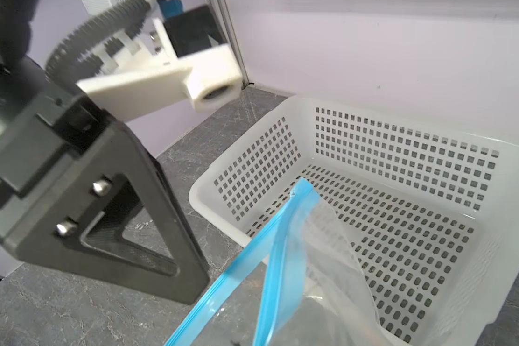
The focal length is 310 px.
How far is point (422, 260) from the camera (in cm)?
37.8
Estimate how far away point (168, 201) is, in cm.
14.3
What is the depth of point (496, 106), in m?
0.452
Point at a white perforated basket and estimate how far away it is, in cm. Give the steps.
Position in the image: (438, 196)
Edge pixels: (270, 112), (513, 280)
Size in pixels = √((513 − 270)² + (280 − 112)²) = 295 px
True size ≈ 35.9 cm
Distance from the camera = focal length × true size / size in pixels = 310 × 35.9 / 295 = 37.7 cm
